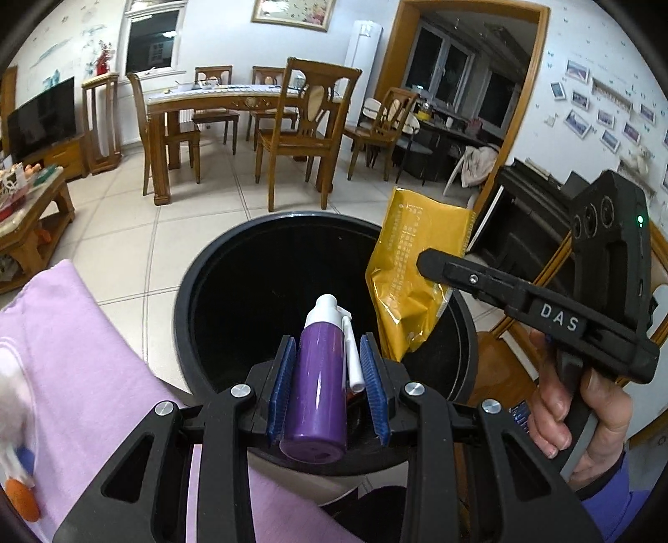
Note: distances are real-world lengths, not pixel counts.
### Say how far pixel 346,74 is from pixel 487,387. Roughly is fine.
155 cm

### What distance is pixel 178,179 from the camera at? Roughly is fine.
180 cm

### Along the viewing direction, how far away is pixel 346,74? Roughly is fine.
111 cm

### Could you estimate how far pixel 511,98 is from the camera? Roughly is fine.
311 cm

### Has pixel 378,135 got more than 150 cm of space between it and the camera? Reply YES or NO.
YES

